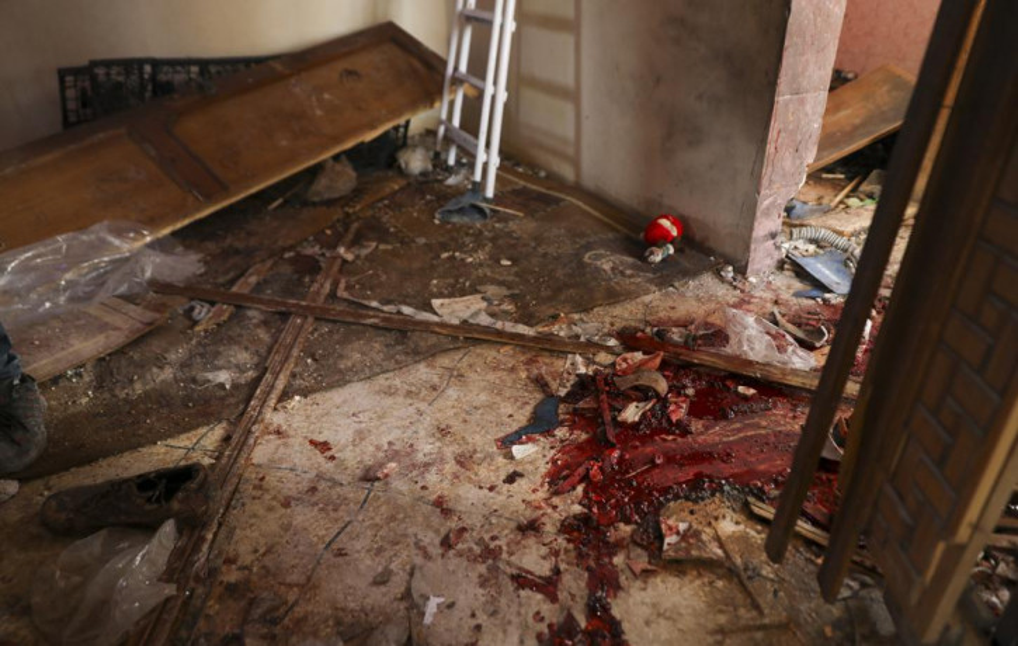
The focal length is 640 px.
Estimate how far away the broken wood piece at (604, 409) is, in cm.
252.9
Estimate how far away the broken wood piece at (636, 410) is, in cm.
252.1
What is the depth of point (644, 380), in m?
2.62
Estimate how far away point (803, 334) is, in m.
3.06
